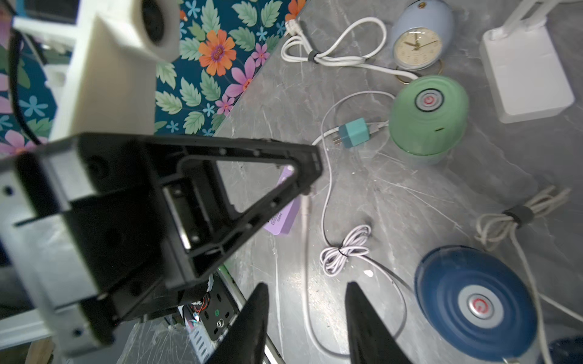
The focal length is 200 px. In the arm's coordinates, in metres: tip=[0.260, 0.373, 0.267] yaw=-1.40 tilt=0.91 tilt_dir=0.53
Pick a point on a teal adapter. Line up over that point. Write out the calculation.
Teal adapter: pixel (354, 132)
Where the gripper would land: (371, 273)
Error right in the picture ≈ 0.000 m
Error up in the picture ≈ 0.203 m
Picture right, in the arm's axes = (cos(yaw), sin(yaw)) = (cos(-1.40), sin(-1.40)) = (0.170, -0.985)
Picture up, in the arm's axes = (-sin(yaw), cos(yaw)) = (0.985, 0.170)
Move = error right × picture right + error up × picture up = 0.000 × (0.170, -0.985) + 0.203 × (0.985, 0.170) = (0.200, 0.035) m
Target = tip + move = (0.260, 0.373) + (0.200, 0.035) = (0.460, 0.408) m
Length of the move = √(0.200² + 0.035²) = 0.203 m
Lined up already (within 0.02 m)? 0.203 ≥ 0.02, so no
